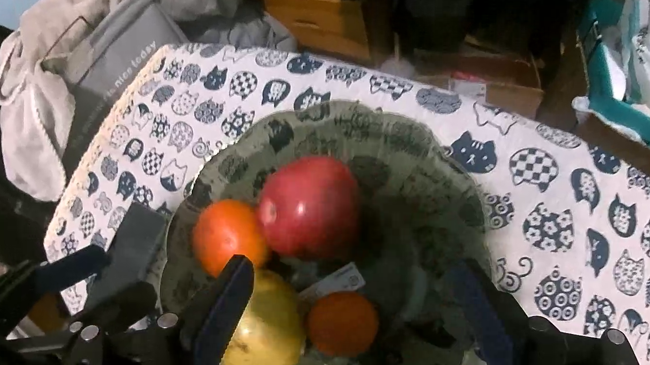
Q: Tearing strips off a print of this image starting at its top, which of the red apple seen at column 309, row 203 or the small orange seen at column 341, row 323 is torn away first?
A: The red apple
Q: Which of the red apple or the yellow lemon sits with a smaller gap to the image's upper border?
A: The red apple
